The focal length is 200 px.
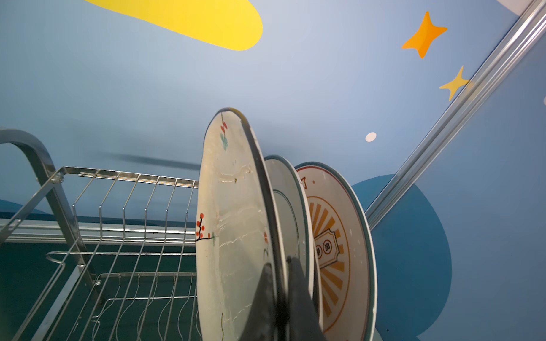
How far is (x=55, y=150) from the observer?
36.4 centimetres

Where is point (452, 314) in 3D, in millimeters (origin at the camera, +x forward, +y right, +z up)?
(441, 382, -286)

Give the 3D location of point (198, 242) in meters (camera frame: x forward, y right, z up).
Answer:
(0.251, -0.093, -0.083)

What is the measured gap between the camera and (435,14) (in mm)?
326

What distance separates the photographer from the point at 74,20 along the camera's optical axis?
25.9cm

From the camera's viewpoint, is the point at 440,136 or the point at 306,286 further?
the point at 440,136

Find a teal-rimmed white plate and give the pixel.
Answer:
(291, 216)

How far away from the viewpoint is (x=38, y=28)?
25.8 centimetres

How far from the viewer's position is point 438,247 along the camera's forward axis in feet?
1.579

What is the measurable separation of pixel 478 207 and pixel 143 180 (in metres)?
0.629

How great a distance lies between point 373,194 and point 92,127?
27.20 inches

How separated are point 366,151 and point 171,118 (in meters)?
0.446

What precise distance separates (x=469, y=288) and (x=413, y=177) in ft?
0.802

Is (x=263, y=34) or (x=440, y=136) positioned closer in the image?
(x=263, y=34)

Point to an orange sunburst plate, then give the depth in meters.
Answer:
(336, 241), 0.195 meters

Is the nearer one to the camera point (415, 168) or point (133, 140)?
point (133, 140)

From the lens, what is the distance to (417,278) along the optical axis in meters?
0.518

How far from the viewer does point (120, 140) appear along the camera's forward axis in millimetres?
373

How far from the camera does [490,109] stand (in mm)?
412
